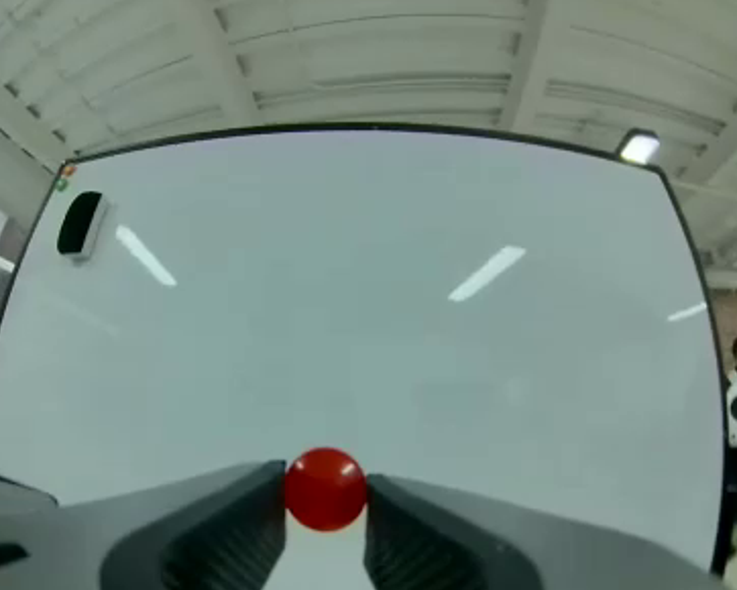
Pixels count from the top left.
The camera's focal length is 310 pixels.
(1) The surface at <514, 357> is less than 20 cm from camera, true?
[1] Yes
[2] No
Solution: [2] No
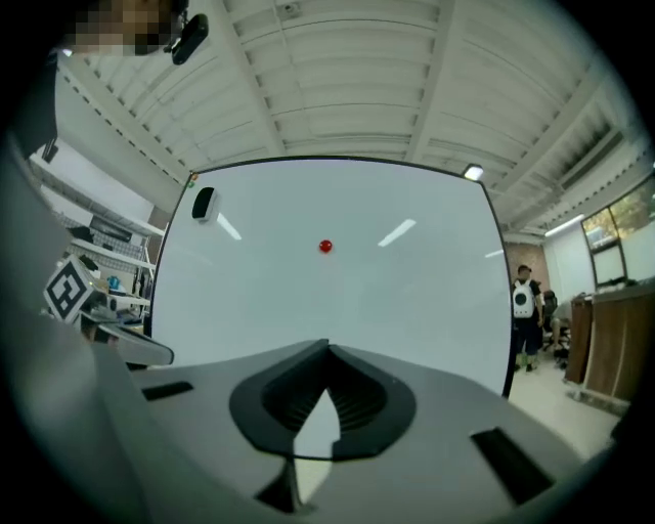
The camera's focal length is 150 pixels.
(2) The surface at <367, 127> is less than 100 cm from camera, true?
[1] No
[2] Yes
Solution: [1] No
